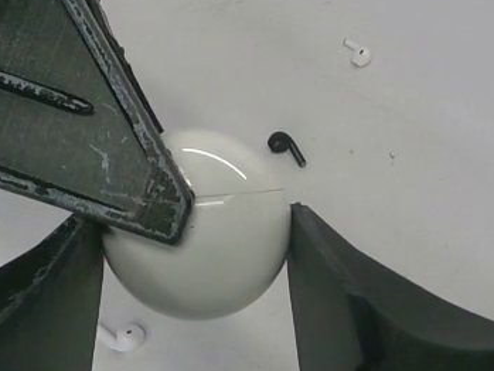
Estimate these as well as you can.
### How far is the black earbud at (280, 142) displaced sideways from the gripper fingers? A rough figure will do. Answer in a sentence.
My estimate is 6 centimeters to the right.

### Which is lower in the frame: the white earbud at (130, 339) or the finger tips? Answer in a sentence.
In the frame, the white earbud at (130, 339) appears lower than the finger tips.

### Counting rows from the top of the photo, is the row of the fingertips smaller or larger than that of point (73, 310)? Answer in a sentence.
The row number is smaller for the fingertips.

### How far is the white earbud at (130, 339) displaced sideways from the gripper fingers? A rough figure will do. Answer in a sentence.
My estimate is 4 centimeters to the left.

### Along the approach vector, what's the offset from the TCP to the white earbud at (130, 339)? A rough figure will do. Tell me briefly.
Looks like 4 centimeters.

